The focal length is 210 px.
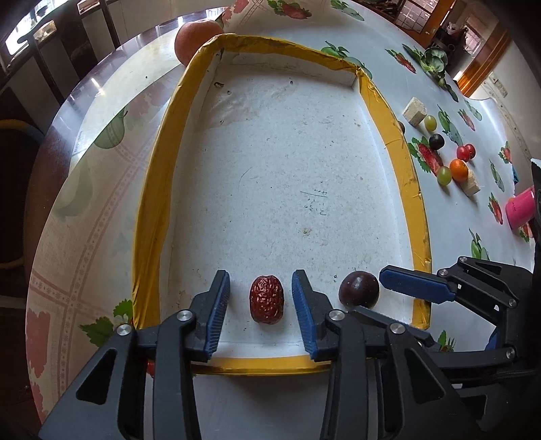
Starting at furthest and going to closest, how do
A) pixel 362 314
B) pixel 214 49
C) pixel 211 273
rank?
pixel 214 49
pixel 211 273
pixel 362 314

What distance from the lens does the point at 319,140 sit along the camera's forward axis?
0.582 feet

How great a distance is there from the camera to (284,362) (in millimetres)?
83

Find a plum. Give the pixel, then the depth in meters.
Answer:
[359,289], 0.115 meters

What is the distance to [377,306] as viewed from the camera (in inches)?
5.18

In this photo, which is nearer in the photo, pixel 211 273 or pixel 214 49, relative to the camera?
pixel 211 273

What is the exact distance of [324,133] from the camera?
0.594 feet

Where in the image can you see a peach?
(194,39)

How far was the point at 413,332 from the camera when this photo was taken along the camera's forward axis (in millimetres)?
70

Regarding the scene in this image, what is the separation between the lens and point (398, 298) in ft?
0.443

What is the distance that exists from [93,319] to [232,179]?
5.76 inches

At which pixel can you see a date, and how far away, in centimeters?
(266,299), 11.1 centimeters

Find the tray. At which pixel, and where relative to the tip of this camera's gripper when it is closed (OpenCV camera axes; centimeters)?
(162, 189), offset (-5.7, -5.4, -2.0)

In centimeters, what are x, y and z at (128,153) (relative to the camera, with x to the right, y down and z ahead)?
(-11.1, -5.7, 14.3)

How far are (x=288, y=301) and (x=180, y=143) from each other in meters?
0.132

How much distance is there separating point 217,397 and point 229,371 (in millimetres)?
76

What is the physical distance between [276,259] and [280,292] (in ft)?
0.084

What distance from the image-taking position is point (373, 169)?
0.572 ft

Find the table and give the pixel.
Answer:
(372,44)

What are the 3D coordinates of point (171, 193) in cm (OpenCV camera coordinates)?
(-5.8, -1.9, 12.7)

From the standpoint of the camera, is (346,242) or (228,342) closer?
(228,342)

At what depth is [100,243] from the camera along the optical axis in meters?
0.114
